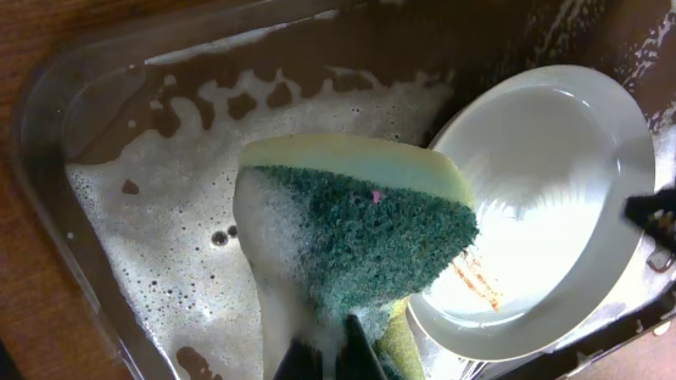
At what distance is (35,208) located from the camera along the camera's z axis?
17.1 cm

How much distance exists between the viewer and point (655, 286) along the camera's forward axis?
1.066 feet

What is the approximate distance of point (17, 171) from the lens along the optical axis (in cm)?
16.6

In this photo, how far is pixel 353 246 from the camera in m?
0.089

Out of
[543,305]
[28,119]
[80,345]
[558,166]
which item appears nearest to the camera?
[28,119]

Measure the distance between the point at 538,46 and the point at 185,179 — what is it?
0.687 feet

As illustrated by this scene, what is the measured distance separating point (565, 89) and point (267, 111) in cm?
17.9

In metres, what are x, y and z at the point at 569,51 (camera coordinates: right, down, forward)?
(0.139, -0.083, 0.238)

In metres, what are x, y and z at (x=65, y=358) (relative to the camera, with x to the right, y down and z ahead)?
(-0.137, 0.085, 0.194)

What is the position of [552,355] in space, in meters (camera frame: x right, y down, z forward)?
(0.168, 0.130, 0.307)

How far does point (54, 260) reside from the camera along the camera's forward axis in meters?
0.181

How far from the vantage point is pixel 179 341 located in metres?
0.209

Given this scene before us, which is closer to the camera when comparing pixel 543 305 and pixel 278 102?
pixel 278 102

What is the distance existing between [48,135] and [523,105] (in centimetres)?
24.5

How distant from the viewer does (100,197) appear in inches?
7.05

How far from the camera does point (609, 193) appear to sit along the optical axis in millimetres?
278

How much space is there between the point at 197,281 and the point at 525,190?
0.206 meters

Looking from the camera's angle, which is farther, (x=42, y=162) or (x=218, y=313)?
(x=218, y=313)

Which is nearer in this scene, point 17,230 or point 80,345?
point 17,230

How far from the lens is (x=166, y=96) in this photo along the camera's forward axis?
17.7cm

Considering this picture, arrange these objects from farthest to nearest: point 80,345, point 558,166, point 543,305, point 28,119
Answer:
point 543,305
point 558,166
point 80,345
point 28,119

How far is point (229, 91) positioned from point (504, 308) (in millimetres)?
233

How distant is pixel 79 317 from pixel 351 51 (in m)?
0.188
